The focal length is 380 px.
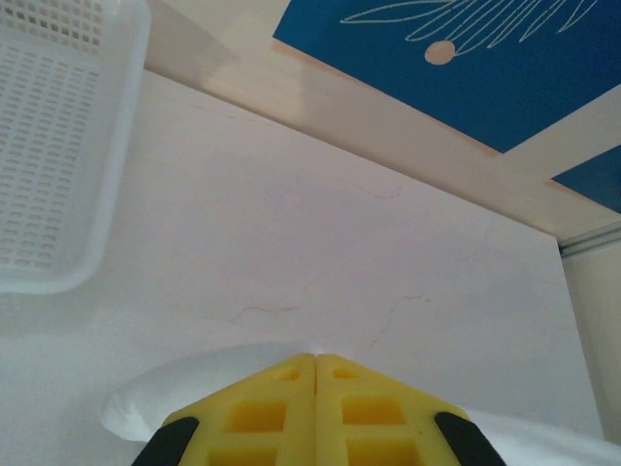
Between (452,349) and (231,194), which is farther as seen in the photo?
(452,349)

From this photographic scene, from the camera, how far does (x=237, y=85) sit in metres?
0.535

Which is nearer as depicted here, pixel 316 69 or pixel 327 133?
pixel 316 69

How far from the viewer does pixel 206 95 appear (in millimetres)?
539

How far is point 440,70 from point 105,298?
1.572ft

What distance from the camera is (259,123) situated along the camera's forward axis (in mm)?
567

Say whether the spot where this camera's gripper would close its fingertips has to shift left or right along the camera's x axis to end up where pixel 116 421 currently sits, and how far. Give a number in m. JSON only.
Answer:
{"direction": "left", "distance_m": 0.183}

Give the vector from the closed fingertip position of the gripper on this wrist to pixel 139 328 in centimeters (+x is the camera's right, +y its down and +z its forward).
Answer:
(-17.9, 6.4, 29.7)

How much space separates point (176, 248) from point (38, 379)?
6.95 inches

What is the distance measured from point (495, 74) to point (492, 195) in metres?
0.303

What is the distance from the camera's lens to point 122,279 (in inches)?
15.80

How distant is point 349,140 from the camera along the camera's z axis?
623mm

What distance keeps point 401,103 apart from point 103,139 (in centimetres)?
38.7

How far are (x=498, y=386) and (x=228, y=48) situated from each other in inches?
25.13

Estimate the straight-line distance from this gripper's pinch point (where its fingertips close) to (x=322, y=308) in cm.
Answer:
41.6

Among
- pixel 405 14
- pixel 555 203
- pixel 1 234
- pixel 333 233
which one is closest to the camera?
pixel 1 234

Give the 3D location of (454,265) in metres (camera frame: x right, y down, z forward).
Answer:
(0.249, 0.057, 0.660)

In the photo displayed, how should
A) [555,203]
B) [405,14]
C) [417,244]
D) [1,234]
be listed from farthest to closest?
[555,203] > [417,244] > [405,14] > [1,234]

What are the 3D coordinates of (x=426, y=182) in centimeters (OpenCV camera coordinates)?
(21.5, -9.4, 71.2)

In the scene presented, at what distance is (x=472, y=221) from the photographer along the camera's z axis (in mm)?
728

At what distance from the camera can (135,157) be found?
0.456 meters

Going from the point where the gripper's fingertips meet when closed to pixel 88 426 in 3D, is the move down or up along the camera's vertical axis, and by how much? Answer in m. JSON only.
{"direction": "down", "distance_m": 0.141}

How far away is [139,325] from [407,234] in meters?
0.423

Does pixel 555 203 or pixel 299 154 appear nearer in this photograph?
pixel 299 154

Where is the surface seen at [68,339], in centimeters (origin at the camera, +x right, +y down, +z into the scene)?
(-23.0, 10.1, 35.9)

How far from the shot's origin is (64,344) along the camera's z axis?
0.356 m

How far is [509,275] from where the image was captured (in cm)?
72.6
